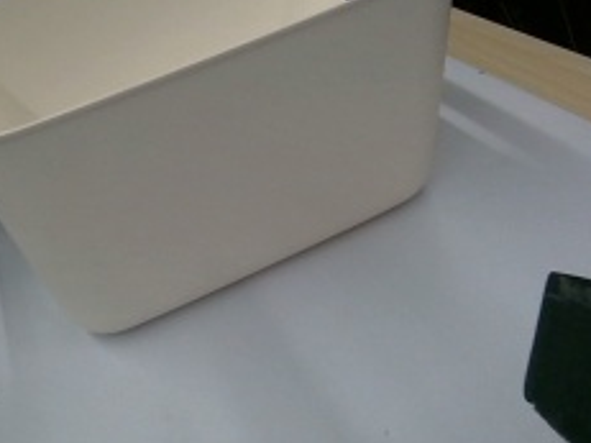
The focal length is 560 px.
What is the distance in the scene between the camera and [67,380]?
0.955ft

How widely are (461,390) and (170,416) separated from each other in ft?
0.458

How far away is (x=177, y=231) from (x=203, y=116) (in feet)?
0.210

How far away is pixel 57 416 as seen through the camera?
0.902 ft

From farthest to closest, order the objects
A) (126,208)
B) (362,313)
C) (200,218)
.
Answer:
(362,313) → (200,218) → (126,208)

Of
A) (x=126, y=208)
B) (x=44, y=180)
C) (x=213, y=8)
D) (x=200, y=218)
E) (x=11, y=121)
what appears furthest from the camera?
(x=213, y=8)

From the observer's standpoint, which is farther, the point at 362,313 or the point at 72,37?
the point at 72,37

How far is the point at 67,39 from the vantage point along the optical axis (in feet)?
1.166

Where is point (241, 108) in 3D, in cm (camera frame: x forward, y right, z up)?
(24.8, -2.4, 5.0)

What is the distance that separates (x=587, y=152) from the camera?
0.380 meters

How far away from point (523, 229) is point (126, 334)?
23.4 cm

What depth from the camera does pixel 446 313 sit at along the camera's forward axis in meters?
0.302

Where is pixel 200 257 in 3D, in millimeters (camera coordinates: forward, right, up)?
(294, -51, -19)

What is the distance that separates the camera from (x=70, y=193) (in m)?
0.230

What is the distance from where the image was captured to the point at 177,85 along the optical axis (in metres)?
0.224

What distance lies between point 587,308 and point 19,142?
0.638ft

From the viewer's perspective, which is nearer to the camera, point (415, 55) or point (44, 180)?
point (44, 180)

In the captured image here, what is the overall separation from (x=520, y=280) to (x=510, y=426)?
8.5 cm

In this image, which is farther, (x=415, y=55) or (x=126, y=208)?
(x=415, y=55)

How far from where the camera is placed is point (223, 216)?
28.2 centimetres

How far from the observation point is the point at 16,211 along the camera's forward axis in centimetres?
22.7

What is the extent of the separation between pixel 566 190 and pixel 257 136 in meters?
0.200

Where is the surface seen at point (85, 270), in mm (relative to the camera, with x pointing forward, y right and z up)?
(264, -104, -24)
